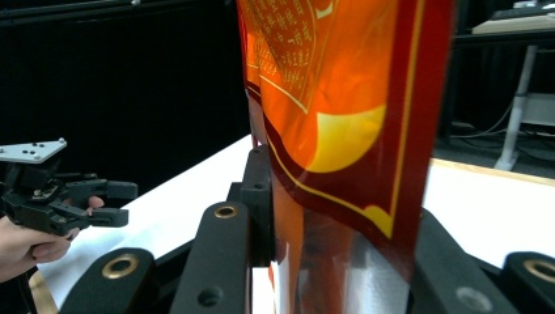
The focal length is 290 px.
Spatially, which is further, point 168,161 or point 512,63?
point 512,63

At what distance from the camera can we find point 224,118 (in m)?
1.42

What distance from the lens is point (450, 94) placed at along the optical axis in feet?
4.96

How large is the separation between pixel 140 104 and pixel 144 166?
25.9 centimetres

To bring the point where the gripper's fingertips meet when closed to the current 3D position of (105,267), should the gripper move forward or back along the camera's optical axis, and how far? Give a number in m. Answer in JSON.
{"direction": "back", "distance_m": 0.052}

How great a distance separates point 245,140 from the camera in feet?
2.38

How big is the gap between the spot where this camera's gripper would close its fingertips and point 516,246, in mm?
334

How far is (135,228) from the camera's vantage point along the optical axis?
476mm

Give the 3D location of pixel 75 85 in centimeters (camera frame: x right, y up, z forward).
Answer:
(-69.2, 24.4, 96.9)

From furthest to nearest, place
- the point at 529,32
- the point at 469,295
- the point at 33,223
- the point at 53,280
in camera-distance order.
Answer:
1. the point at 529,32
2. the point at 53,280
3. the point at 33,223
4. the point at 469,295

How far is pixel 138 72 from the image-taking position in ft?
3.61

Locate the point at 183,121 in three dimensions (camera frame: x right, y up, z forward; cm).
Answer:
(-41.6, 16.0, 127.3)

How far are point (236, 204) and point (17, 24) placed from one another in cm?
115.8

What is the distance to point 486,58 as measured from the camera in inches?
63.64

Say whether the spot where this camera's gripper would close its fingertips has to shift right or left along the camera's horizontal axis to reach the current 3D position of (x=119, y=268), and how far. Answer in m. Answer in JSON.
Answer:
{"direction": "left", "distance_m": 0.044}

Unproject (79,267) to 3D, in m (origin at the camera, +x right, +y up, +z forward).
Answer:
(-0.292, -0.164, 0.417)

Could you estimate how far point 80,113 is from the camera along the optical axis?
0.99 meters

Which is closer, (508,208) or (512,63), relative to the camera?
(508,208)

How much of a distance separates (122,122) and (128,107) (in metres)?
0.06

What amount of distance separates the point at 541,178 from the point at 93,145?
1231 millimetres

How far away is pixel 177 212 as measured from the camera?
1.624ft

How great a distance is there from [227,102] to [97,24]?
1.973 ft

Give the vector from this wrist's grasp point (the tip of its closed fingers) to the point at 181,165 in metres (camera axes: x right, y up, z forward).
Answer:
(-0.447, -0.034, 1.191)

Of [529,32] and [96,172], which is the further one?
[96,172]

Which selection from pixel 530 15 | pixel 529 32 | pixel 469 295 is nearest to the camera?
pixel 469 295

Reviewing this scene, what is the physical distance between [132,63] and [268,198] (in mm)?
1195

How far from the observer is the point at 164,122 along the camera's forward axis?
3.972 ft
